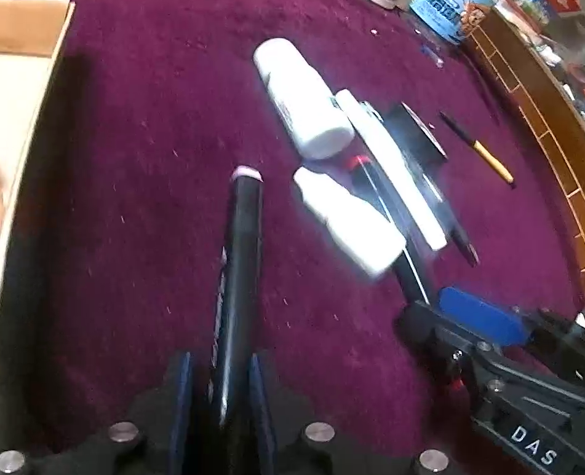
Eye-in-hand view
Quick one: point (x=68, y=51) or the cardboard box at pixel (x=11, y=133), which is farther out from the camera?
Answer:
point (x=68, y=51)
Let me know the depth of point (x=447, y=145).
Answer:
around 13.0 inches
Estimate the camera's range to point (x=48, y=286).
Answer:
around 4.6 inches
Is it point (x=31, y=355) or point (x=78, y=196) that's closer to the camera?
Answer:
point (x=31, y=355)
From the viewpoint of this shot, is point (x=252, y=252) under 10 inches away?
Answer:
yes
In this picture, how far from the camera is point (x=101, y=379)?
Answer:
around 4.5 inches
